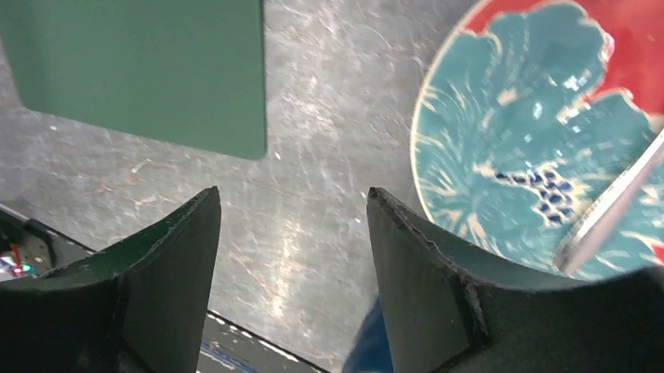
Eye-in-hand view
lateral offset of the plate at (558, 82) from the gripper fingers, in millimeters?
right 138 mm
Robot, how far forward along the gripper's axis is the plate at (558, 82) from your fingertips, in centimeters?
around 7.8 cm
